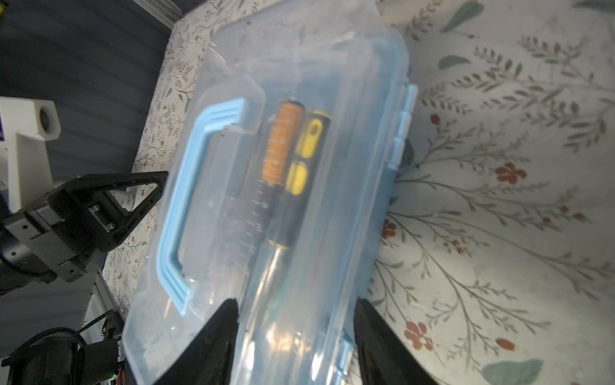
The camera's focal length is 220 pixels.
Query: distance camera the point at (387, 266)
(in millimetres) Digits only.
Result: 182
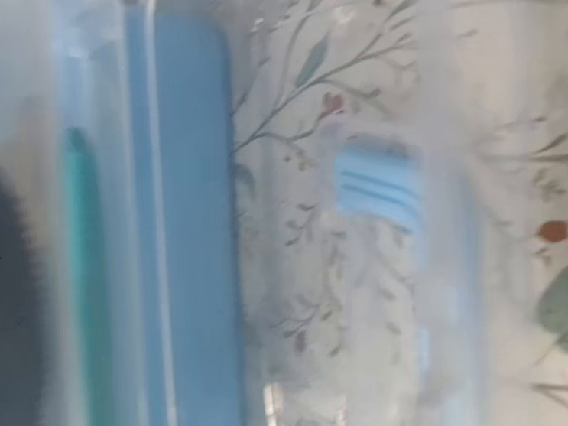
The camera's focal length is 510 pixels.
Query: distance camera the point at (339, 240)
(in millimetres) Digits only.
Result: 196
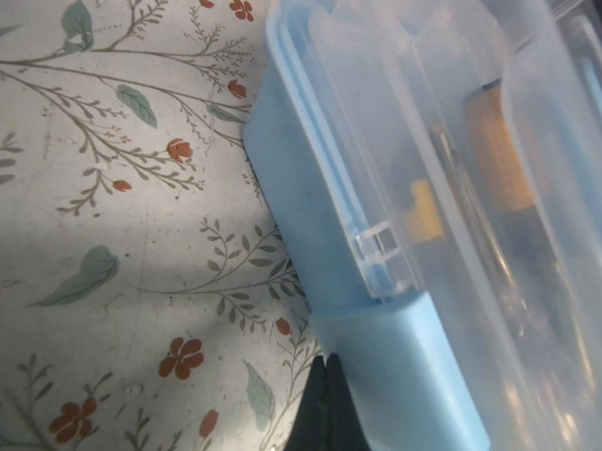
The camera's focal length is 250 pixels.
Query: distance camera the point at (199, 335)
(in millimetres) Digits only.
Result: 122
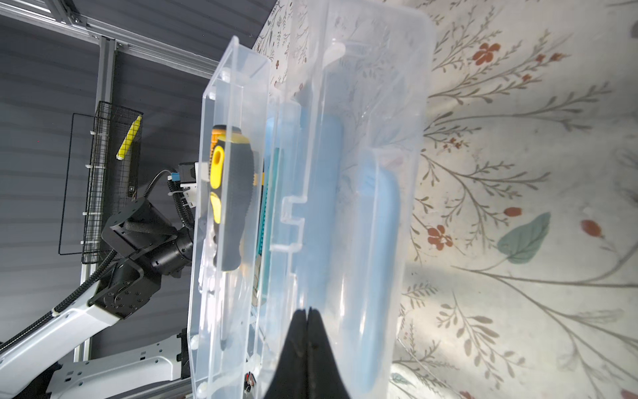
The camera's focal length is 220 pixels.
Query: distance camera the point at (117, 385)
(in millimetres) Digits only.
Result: 407
